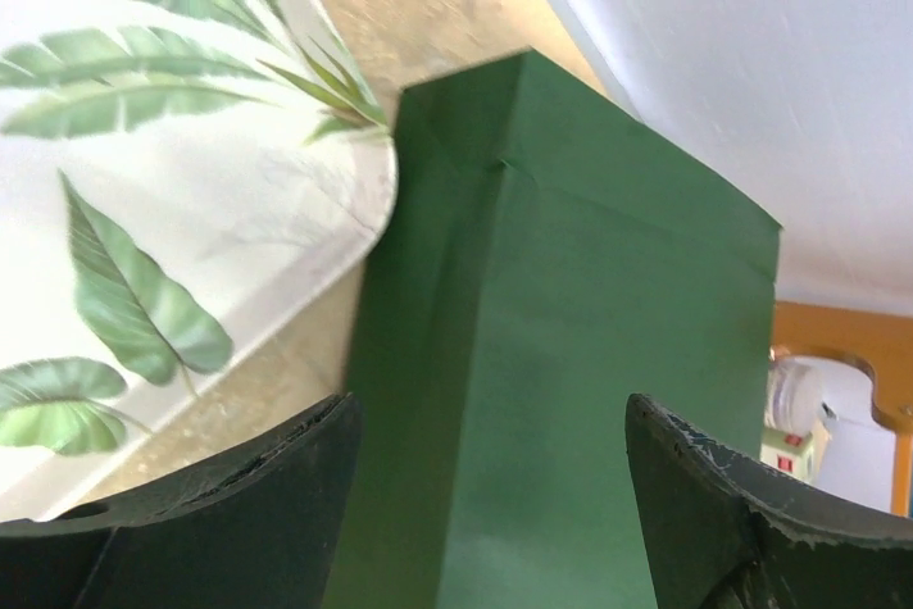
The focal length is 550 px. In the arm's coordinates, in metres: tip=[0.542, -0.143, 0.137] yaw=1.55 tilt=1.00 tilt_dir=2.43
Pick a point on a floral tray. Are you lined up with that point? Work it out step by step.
Floral tray: pixel (181, 186)
Going straight down, the gripper lands at: (304, 343)
Offset right in the picture: about -0.043 m
Offset up in the picture: about 0.061 m
Picture right, in the arm's axes = (cos(yaw), sin(yaw)) = (cos(1.55), sin(1.55)) = (0.021, 1.000)
Picture up, in the arm's axes = (-sin(yaw), cos(yaw)) = (-1.000, 0.021)
Move = offset right * picture right + offset up * picture up = -0.043 * (0.021, 1.000) + 0.061 * (-1.000, 0.021) = (-0.062, -0.042) m
Goal = tip + move = (0.542, -0.143) + (-0.062, -0.042) = (0.480, -0.185) m
Distance to move = sqrt((-0.062)^2 + (-0.042)^2) = 0.075 m
Lined up (within 0.02 m)? 0.075 >= 0.02, so no
